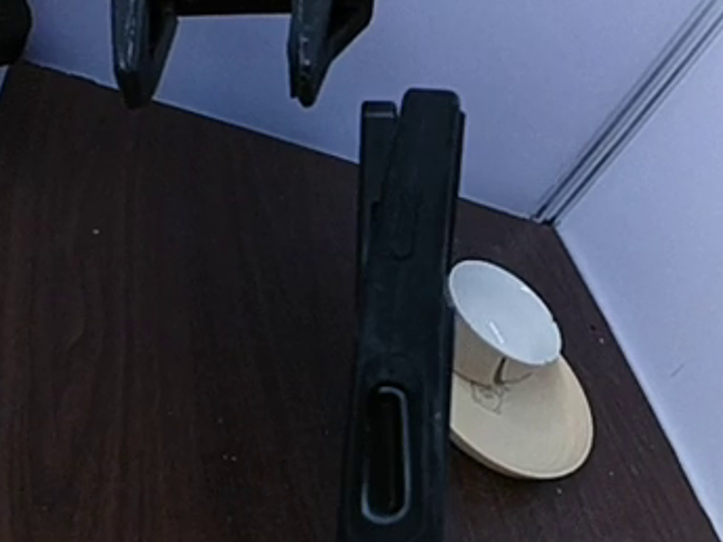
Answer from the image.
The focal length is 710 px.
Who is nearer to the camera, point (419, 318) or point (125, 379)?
Point (419, 318).

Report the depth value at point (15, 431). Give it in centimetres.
36.8 centimeters.

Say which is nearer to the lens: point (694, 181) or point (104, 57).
Point (104, 57).

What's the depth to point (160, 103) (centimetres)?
67.0 centimeters.

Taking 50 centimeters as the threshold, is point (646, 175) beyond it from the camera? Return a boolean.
True

